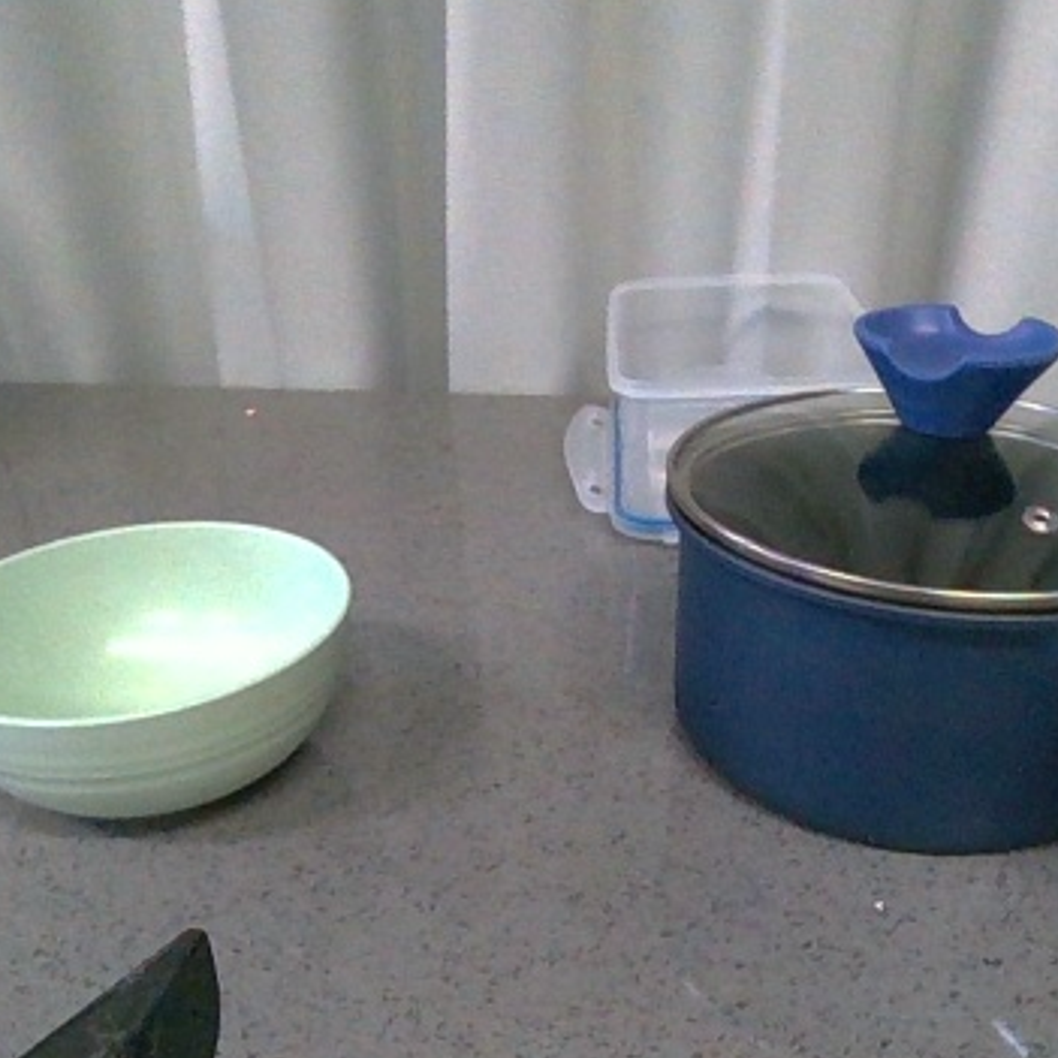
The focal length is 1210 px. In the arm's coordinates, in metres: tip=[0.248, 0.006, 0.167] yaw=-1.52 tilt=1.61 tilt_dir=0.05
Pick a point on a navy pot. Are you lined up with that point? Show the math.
Navy pot: pixel (920, 667)
Spot straight below the gripper: below the image
Gap right in the image ~ 0.078 m
Gap up in the image ~ 0.208 m
Image right, in the arm's axes = (cos(yaw), sin(yaw)) = (cos(-1.52), sin(-1.52)) = (0.051, -0.999)
Image up, in the arm's axes = (-sin(yaw), cos(yaw)) = (0.999, 0.051)
Move = gap right * image right + gap up * image up = 0.078 * (0.051, -0.999) + 0.208 * (0.999, 0.051) = (0.212, -0.067) m
New position = tip + move = (0.248, 0.006) + (0.212, -0.067) = (0.460, -0.061) m
Length of the move = sqrt(0.212**2 + (-0.067)**2) = 0.222 m
Lined up (within 0.02 m)? 0.222 >= 0.02, so no
